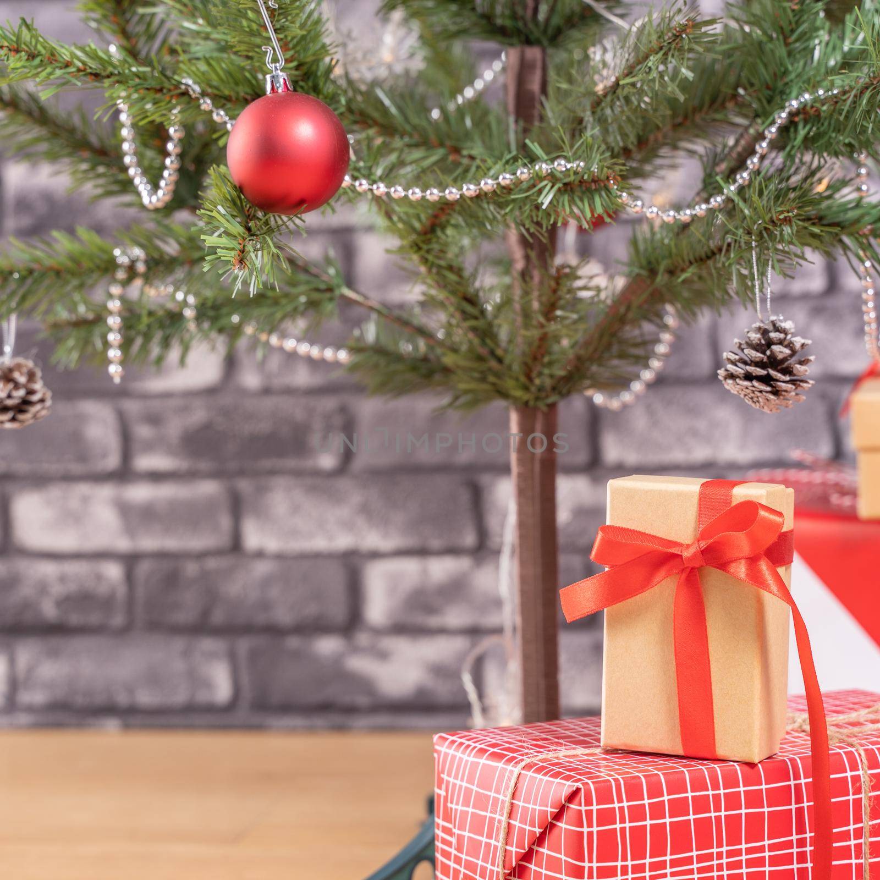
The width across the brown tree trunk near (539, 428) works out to 26 mm.
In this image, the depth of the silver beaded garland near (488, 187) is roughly 759 mm.
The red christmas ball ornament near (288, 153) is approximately 59 mm in width.
